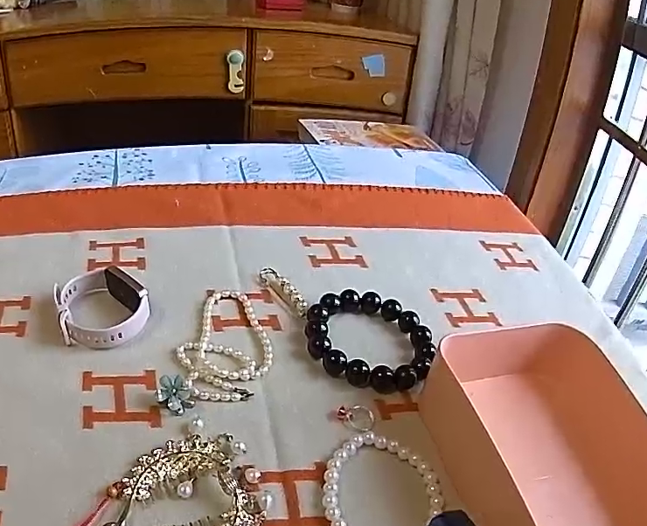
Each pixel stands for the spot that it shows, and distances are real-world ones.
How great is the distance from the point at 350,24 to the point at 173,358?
0.939m

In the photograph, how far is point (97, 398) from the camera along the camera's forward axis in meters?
0.285

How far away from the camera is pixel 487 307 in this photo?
41.9cm

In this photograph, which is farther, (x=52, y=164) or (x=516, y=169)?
(x=516, y=169)

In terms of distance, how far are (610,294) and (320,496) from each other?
908 millimetres

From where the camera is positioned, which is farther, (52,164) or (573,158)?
(573,158)

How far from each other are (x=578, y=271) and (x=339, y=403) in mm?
908

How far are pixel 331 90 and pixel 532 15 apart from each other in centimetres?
44.9

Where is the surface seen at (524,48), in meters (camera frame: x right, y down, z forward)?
(0.407, -0.424, 0.944)

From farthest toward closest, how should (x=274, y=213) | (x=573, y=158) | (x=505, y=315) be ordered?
(x=573, y=158), (x=274, y=213), (x=505, y=315)

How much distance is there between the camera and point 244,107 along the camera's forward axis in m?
1.085

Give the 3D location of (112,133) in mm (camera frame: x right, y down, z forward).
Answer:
(-443, -298, 1092)

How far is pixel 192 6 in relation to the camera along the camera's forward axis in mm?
1107

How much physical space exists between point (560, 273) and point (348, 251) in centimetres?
21.5

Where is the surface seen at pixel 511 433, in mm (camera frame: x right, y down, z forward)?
(122, 99, 312)

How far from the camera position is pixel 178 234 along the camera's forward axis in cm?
43.5

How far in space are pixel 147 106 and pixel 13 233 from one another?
2.392 ft

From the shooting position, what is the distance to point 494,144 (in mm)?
1089

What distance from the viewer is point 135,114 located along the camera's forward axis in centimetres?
107.4

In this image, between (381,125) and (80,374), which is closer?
(80,374)

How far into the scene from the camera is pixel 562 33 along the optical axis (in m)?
0.829

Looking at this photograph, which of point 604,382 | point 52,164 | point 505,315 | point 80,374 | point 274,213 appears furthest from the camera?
point 52,164

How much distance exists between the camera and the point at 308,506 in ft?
0.829
